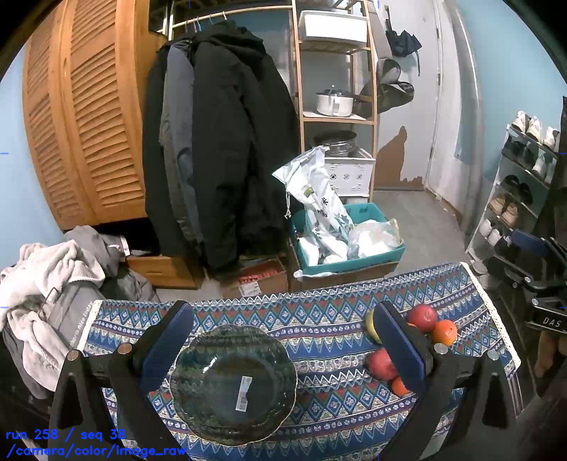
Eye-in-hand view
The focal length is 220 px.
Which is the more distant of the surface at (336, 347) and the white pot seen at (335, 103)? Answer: white pot seen at (335, 103)
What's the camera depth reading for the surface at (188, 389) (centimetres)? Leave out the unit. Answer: 31.9
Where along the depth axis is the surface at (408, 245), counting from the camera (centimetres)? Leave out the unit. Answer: 117.5
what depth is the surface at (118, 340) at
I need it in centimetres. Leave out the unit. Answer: 38.8
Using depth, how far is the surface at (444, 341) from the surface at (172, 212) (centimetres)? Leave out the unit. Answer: 81.1
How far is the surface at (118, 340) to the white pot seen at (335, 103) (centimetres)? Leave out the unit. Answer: 101.6
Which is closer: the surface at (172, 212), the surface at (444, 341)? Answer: surface at (444, 341)
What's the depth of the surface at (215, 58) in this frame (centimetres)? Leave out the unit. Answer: 40.8
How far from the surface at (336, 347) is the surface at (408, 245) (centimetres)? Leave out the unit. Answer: 103.4
